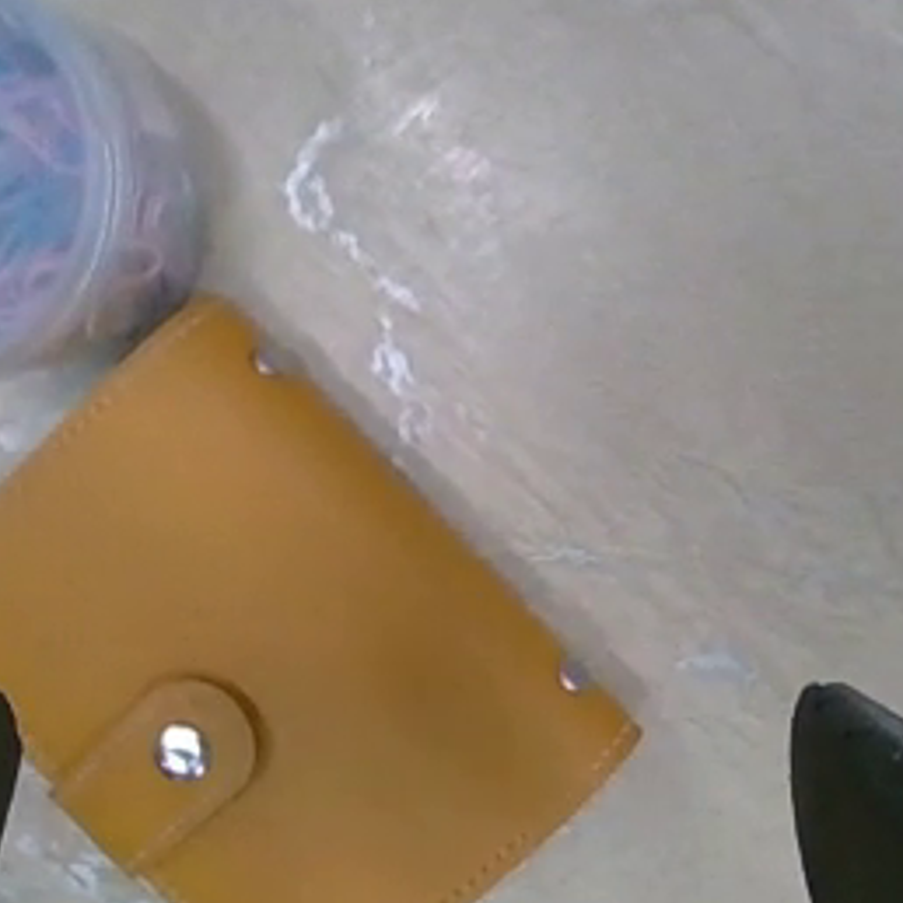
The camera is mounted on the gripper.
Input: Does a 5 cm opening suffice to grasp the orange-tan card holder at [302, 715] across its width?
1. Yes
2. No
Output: 2
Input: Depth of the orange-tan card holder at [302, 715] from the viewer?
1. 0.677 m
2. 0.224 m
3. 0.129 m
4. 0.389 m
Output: 2
